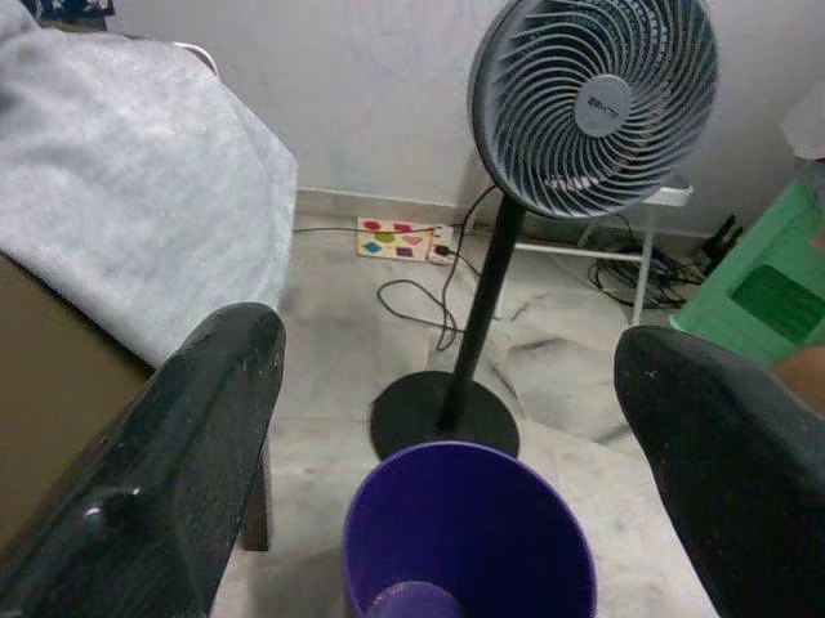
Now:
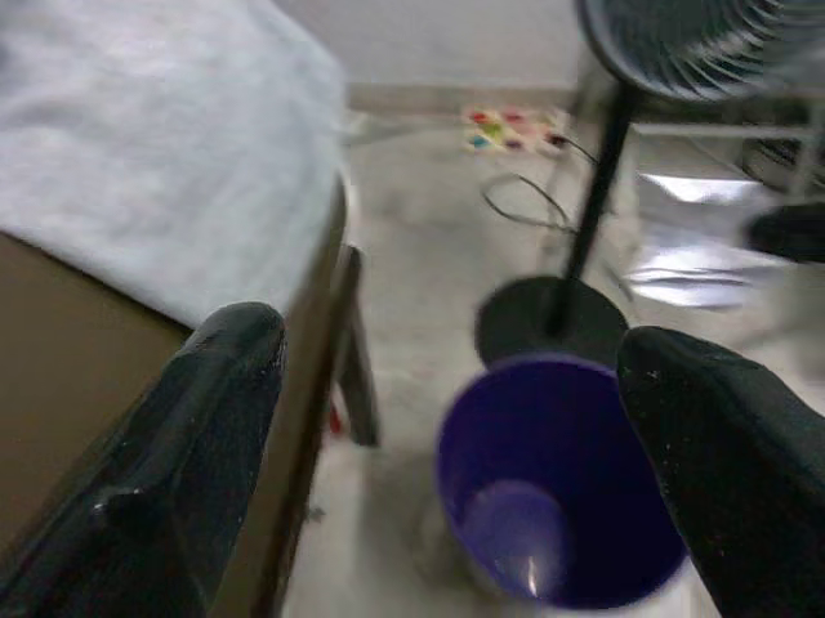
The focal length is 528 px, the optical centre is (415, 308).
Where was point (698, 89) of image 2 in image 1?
[571, 210]
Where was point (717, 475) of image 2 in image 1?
on the gripper
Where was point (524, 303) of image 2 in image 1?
[417, 398]
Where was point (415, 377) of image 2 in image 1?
[309, 474]
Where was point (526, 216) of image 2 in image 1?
[417, 317]
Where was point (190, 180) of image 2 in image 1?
[175, 232]
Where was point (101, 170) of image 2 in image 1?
[102, 212]
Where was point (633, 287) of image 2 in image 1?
[515, 384]
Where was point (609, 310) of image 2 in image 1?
[495, 405]
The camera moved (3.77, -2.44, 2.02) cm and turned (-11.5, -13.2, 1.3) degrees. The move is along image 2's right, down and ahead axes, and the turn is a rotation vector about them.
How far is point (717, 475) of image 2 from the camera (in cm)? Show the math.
Same point in image 1: it moves with the camera, so can't triangulate
Depth by eye ~ 7.2 cm
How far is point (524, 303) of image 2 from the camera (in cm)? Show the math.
Same point in image 1: (417, 398)
Lens distortion: small
Without the rotation = (417, 398) rotated by (11.5, 13.2, -1.3) degrees = (541, 290)
Shift in x = 541 - 524 = 17 px
Pixels from centre = 541 - 415 = 126 px
Depth = (focal length * move right - pixels from centre * move ahead) / shift = (528 * 3.77 - 126 * 2.02) / 17 = (1990.56 - 254.52) / 17 = 1736.04 / 17 = 102.1 cm
